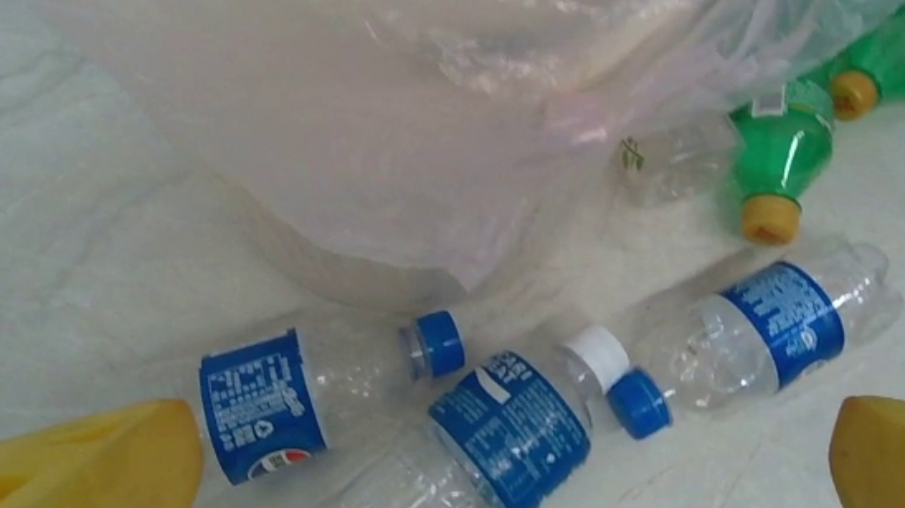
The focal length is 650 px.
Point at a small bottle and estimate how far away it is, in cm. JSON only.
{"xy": [714, 352], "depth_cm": 30.4}
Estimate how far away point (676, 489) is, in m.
0.317
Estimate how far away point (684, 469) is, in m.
0.322
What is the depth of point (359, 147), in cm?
10.8
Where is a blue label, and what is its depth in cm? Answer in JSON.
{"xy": [506, 414], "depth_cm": 26.8}
